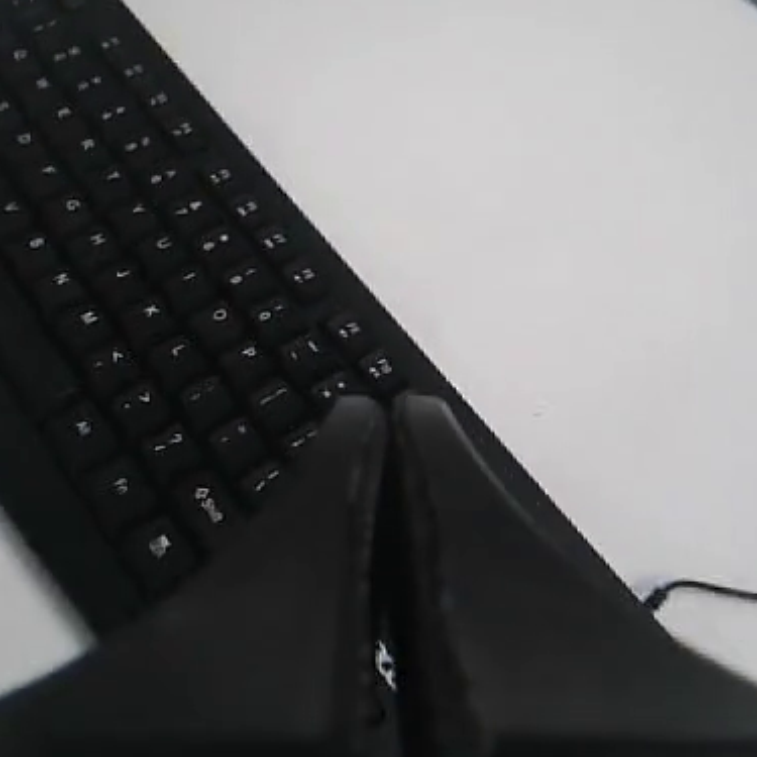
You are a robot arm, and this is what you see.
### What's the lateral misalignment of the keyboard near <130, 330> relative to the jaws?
Left: 8.4 cm

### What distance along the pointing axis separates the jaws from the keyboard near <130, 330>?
21.3 cm

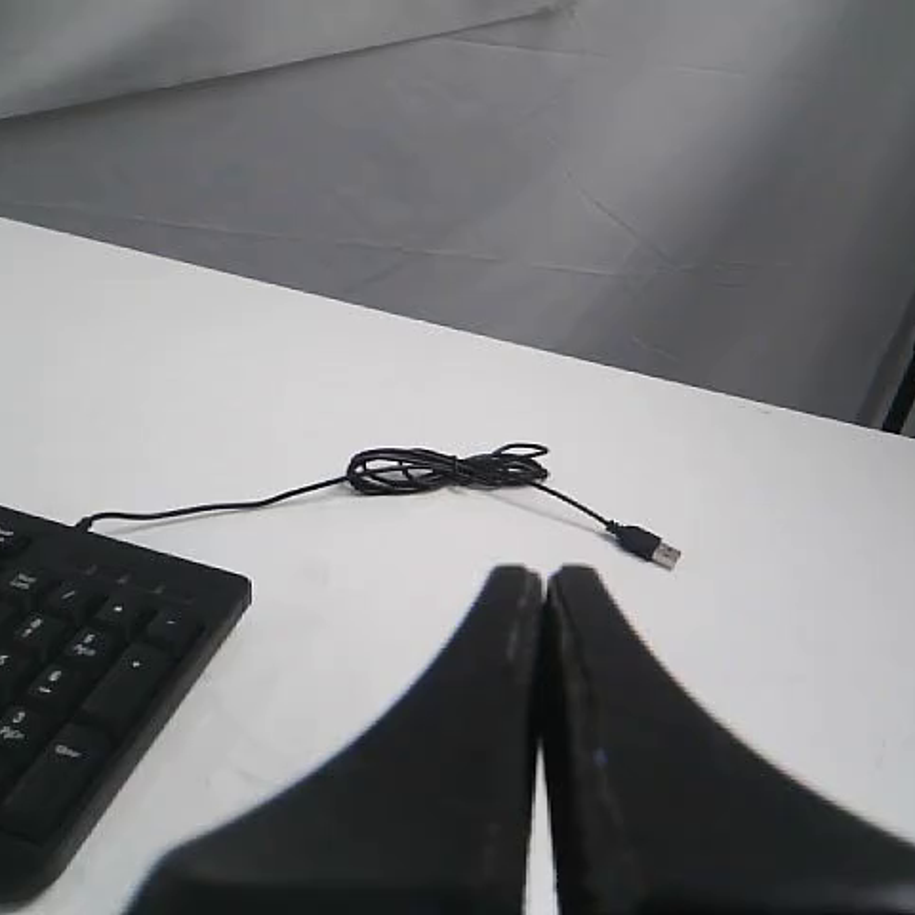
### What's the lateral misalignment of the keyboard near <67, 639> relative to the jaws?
Left: 16.6 cm

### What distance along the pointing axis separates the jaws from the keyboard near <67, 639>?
19.3 cm

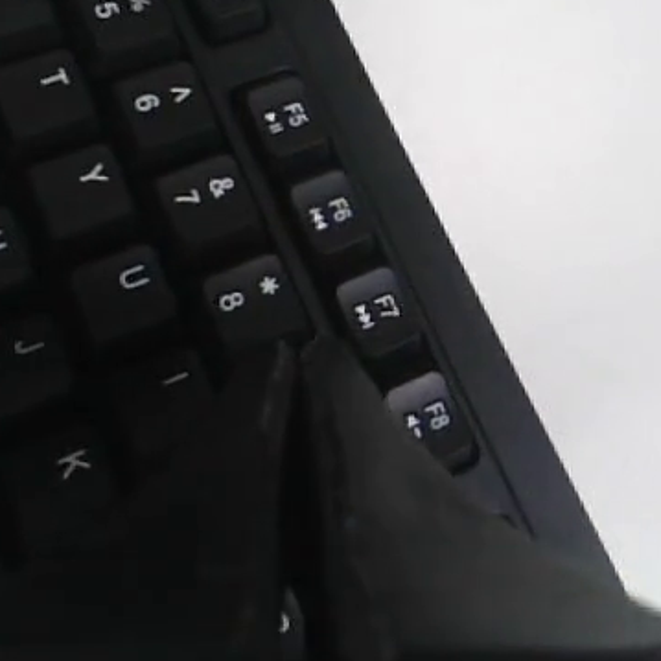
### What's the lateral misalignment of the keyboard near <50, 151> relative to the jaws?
Left: 4.1 cm

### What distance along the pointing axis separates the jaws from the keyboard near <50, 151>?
4.8 cm

